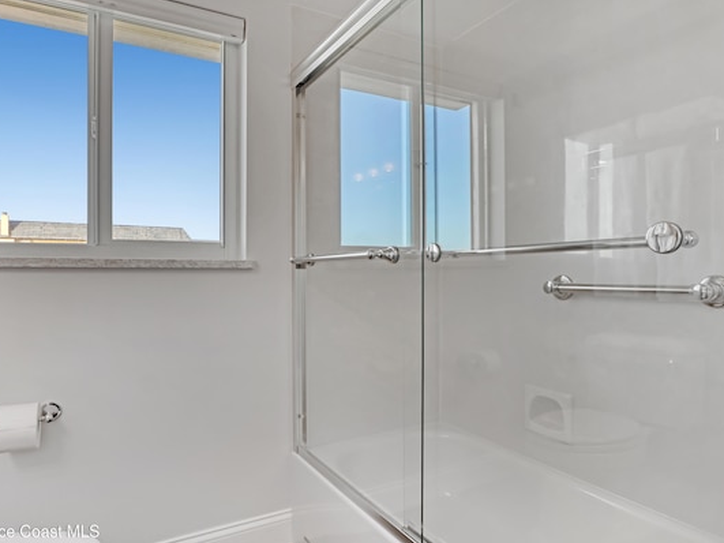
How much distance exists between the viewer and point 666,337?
1360 millimetres

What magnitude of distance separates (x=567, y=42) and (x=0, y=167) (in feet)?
6.38

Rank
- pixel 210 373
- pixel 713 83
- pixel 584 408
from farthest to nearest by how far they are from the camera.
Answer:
pixel 210 373, pixel 584 408, pixel 713 83

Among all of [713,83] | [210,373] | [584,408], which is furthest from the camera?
[210,373]

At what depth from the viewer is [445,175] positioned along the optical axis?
164 cm

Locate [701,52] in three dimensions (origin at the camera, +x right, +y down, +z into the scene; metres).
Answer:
(0.89, -0.57, 1.26)

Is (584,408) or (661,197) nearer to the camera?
(661,197)

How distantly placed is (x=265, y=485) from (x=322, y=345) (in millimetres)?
625

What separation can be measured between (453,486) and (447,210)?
930 millimetres

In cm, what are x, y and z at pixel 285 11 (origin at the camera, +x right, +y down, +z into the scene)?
(-32, -109, 199)

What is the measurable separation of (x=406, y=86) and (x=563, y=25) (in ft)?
1.84

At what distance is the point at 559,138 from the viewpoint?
5.28ft

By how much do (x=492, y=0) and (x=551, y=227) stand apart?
0.81 m

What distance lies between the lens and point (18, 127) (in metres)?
1.59

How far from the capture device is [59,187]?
1644mm

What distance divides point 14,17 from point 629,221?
6.88ft

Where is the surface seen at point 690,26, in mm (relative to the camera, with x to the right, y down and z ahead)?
(874, -652, 1284)

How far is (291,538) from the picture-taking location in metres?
1.97

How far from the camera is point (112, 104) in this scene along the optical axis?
1.72 metres

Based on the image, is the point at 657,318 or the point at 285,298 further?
the point at 285,298

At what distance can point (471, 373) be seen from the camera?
1837mm

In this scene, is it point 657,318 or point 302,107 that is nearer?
point 657,318

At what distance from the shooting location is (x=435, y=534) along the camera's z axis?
137 centimetres
